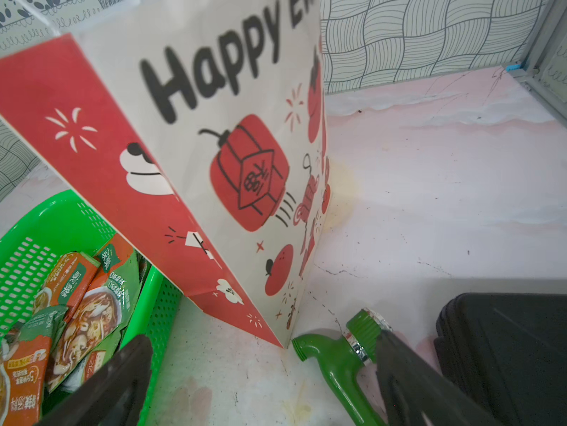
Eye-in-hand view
how much the gripper must go left-right, up-down and front-back for touching the packet at pixel (x=13, y=395)? (Unit: meters)
Answer:
0.247 metres left, 0.174 metres down, 0.070 metres forward.
